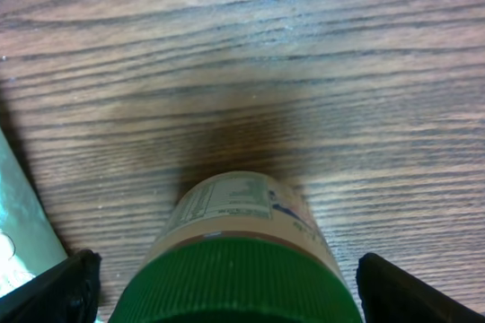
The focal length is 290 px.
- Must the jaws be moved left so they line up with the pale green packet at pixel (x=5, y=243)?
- yes
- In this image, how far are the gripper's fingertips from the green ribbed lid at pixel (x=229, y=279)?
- 3.6 cm
